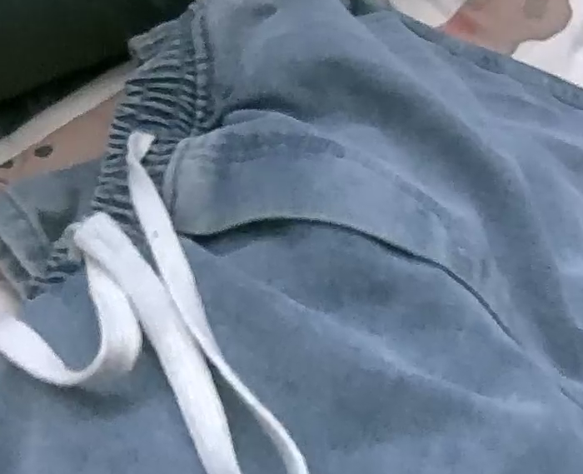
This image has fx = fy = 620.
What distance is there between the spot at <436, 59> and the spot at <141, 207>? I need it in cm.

21.9 centimetres.

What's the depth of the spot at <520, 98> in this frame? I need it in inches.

15.3 inches.

